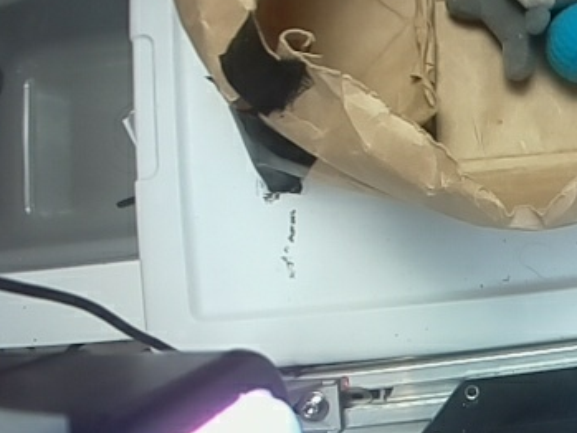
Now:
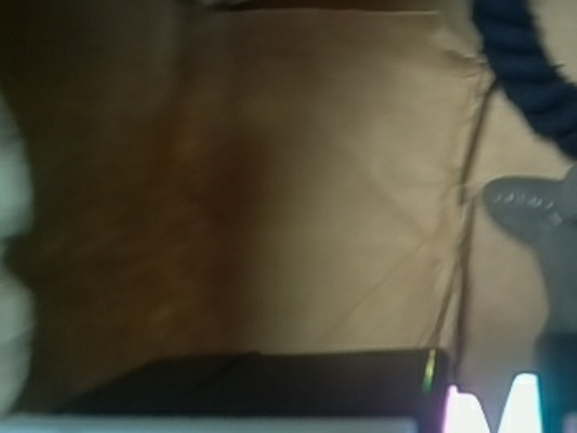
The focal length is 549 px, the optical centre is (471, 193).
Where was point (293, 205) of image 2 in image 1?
[323, 17]
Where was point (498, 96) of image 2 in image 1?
out of view
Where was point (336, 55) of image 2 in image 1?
out of view
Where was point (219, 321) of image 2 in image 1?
hidden
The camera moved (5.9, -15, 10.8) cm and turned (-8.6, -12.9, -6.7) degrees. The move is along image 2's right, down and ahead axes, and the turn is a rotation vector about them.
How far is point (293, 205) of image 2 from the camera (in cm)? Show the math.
In image 1: (323, 17)
Lens distortion: small
Corrected for the turn = (323, 17) rotated by (8.6, 12.9, 6.7) degrees = (472, -82)
Parallax in y = -82 − 205 = -287 px
Pixels from centre = -82 − 193 = -275 px
Depth = (focal length × move down − pixels from centre × move ahead) ÷ parallax = (549 × (-15) − (-275) × 10.8) ÷ (-287) = (-8235 − (-2970)) ÷ (-287) = -5265 ÷ (-287) = 18.3 cm
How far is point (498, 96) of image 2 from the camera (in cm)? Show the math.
In image 1: out of view, so can't triangulate
Depth by eye ≈ 16.2 cm
